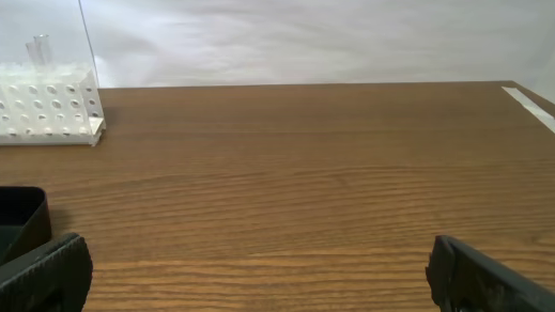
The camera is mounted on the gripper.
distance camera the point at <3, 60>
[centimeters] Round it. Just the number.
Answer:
55
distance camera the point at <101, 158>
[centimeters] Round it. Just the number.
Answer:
42
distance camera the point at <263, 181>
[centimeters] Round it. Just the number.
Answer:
40
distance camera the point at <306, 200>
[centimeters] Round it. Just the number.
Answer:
38
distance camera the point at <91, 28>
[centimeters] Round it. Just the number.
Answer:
54
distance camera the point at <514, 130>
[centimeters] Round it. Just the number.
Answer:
52
